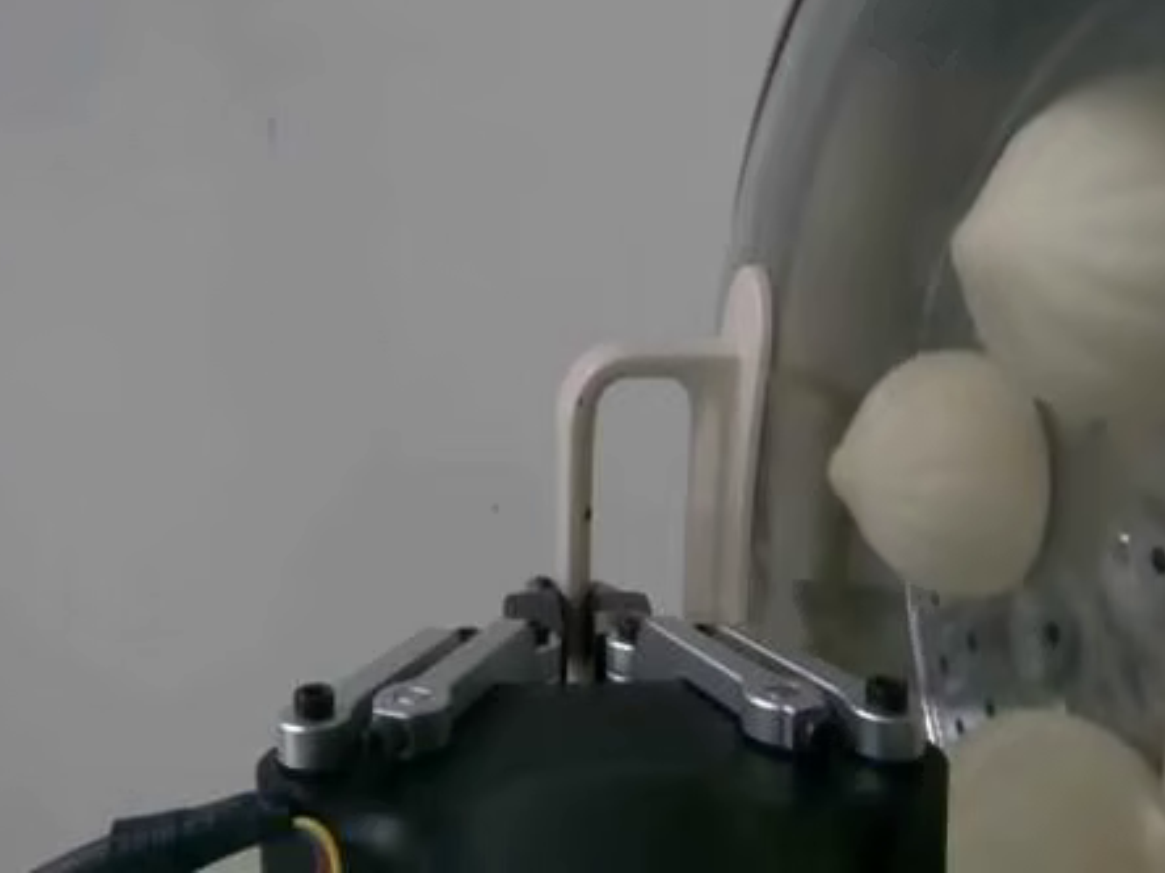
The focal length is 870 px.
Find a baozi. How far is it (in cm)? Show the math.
Position in the image: (943, 454)
Opposite edges: (869, 391), (1034, 556)
Span in the image = √((1034 − 869)² + (556 − 391)²) = 233 px
True span ≈ 6.8 cm
Distance = focal length × true span / span in the image = 870 × 6.8 / 233 = 25.4 cm
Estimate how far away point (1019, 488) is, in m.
0.245
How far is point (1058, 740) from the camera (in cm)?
21.1
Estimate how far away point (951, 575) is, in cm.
26.2
